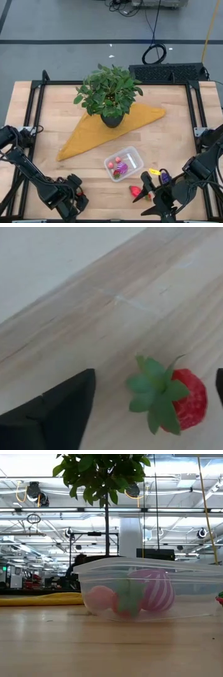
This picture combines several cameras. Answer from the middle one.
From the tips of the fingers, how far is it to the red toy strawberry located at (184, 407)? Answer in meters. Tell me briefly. The separation between the fingertips and the red toy strawberry located at (184, 407) measures 0.019 meters.
